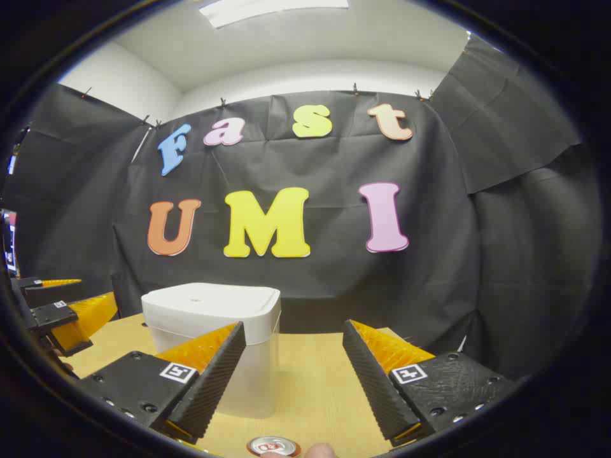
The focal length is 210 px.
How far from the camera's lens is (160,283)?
0.744 m

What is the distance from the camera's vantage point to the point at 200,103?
4.952ft

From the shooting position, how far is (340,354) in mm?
516

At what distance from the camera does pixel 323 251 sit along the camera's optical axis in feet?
2.387

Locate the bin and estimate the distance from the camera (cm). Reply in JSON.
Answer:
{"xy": [212, 318], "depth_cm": 20.1}

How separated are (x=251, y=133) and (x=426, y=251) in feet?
3.294

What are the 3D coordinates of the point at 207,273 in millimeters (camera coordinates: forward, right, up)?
(751, -407, -206)

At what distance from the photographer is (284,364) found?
0.467 m

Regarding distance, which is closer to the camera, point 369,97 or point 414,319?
point 414,319

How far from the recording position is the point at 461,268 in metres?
0.618

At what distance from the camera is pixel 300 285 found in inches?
28.15

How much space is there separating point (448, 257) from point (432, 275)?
0.106 metres

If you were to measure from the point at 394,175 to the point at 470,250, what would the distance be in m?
0.471

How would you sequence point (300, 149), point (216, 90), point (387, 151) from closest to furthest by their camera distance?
point (387, 151), point (300, 149), point (216, 90)

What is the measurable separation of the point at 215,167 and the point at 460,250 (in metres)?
1.162

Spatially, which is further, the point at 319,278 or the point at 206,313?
the point at 319,278

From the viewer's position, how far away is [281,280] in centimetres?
72.9

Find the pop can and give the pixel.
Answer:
(273, 445)

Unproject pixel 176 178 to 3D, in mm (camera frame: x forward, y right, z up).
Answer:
(876, -670, 309)
